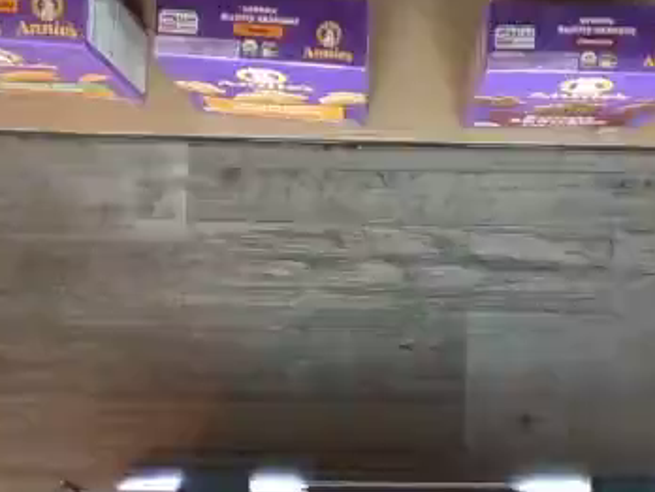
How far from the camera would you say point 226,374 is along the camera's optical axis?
100.3cm

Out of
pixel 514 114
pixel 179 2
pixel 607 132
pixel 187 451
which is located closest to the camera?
pixel 179 2

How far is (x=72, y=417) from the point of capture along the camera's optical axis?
1008 millimetres

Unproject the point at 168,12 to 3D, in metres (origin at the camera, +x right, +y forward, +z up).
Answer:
(-0.102, 0.745, 0.149)

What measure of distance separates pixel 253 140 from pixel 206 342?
0.183 metres

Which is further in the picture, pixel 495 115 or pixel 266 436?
pixel 266 436

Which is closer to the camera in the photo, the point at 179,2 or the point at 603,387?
the point at 179,2

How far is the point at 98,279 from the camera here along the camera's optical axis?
1.014 meters

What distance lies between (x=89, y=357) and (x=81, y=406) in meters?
0.044

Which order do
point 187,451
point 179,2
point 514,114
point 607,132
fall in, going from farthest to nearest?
point 187,451, point 607,132, point 514,114, point 179,2

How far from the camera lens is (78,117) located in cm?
95.6

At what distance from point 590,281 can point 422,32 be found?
0.261 metres

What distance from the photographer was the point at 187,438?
1002mm

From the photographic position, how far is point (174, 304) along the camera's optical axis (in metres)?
1.009

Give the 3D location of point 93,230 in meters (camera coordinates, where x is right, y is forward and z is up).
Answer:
(-0.209, 1.016, 0.013)

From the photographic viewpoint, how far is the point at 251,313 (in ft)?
3.299

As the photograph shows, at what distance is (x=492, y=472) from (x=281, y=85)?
40.4 cm

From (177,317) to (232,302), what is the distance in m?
0.051

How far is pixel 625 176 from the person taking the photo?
3.275 feet

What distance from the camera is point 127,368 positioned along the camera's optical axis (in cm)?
100.8

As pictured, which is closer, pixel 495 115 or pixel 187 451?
pixel 495 115

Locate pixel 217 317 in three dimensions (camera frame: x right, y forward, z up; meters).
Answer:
(-0.098, 1.007, -0.064)

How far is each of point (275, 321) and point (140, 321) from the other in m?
0.121
